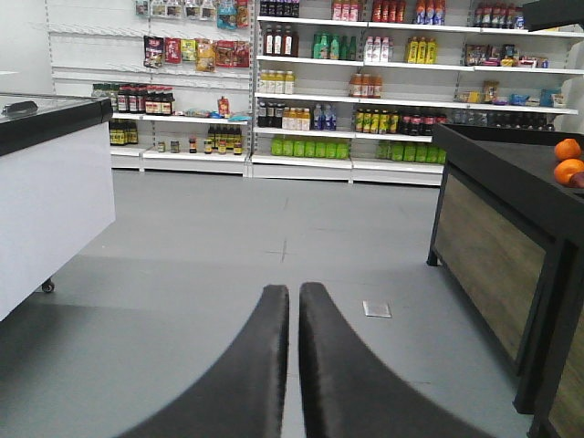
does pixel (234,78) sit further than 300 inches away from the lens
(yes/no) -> No
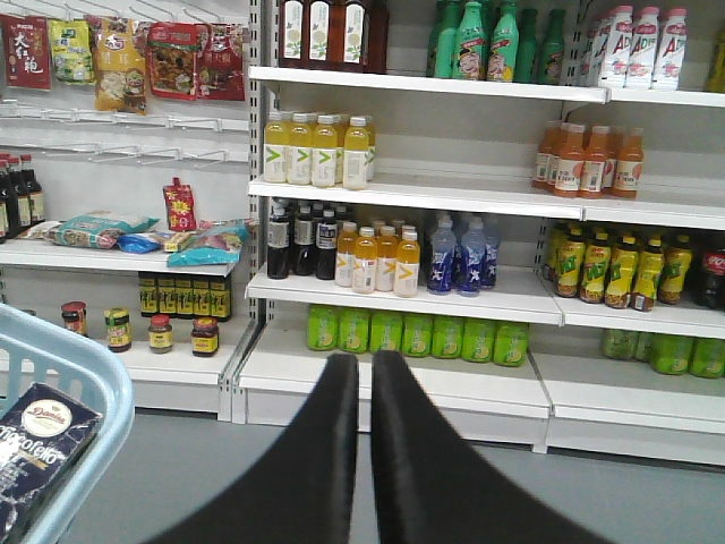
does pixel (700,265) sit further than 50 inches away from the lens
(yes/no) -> Yes
